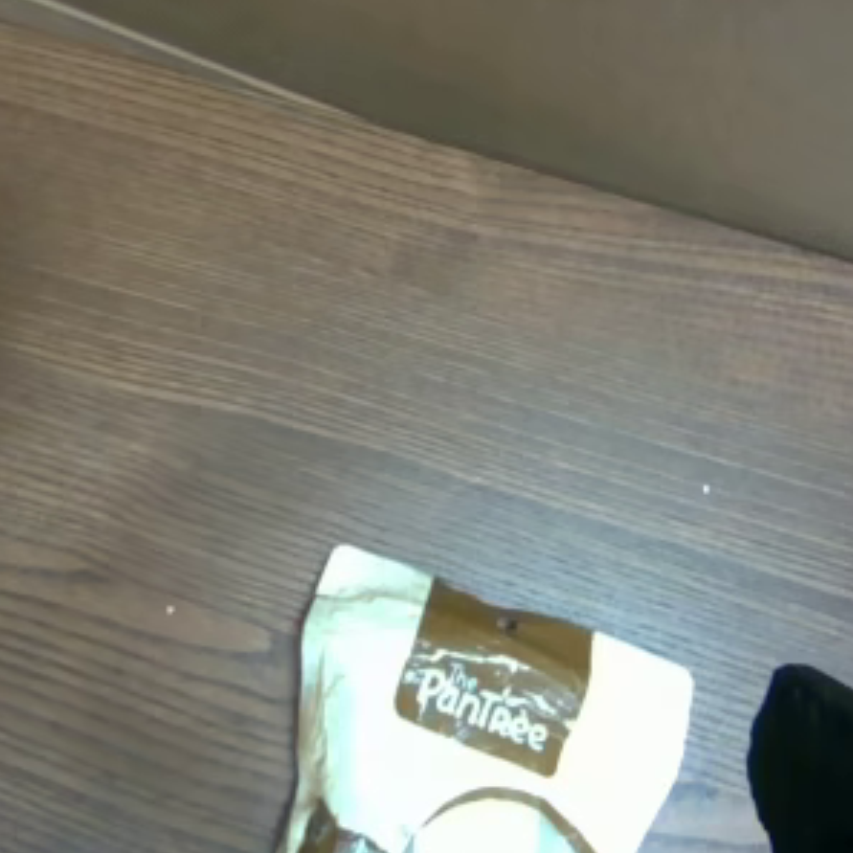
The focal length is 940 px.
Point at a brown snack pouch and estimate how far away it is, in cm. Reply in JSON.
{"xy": [495, 722], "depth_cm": 35.7}
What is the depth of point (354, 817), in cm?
33.7
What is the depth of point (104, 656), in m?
0.384
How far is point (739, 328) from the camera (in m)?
0.440
